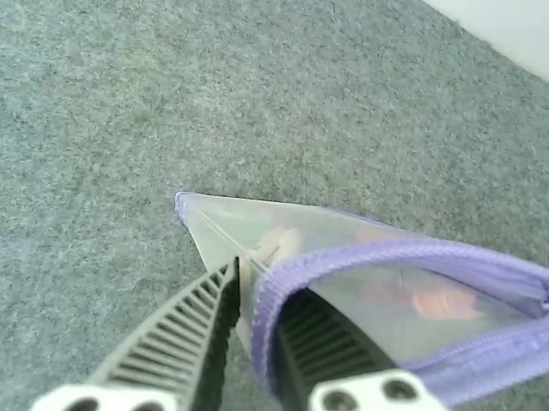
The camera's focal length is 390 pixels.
<question>Give me the range from the camera to the surface at x=99, y=306.</question>
<answer>Approximately 22.3 cm</answer>
<question>Tell me how far into the scene the surface at x=280, y=123 sits, measured from the camera.</question>
<answer>Approximately 29.1 cm</answer>
<question>how far the surface at x=400, y=14 from the surface at x=280, y=123</question>
<answer>Approximately 15.8 cm</answer>
<question>The surface at x=131, y=299 is how far from the camera?</question>
<answer>Approximately 22.9 cm</answer>
